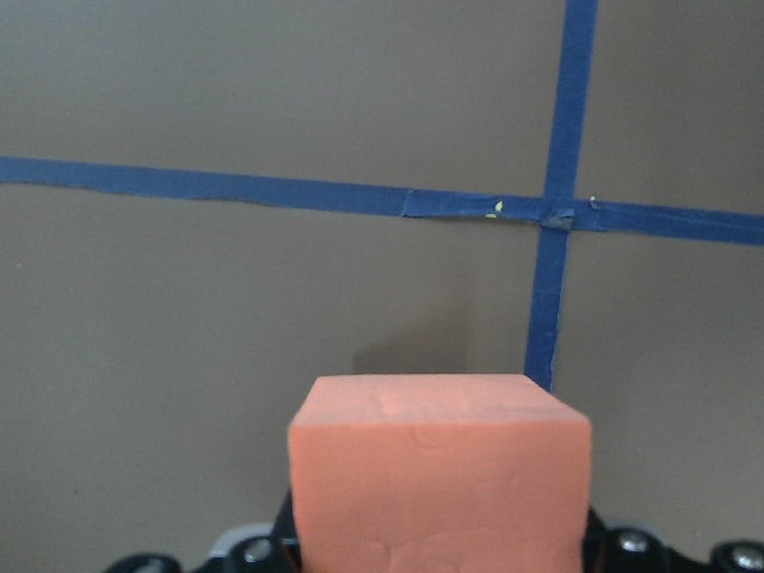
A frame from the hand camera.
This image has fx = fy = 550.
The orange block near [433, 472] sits 4 centimetres from the gripper's fingertips.
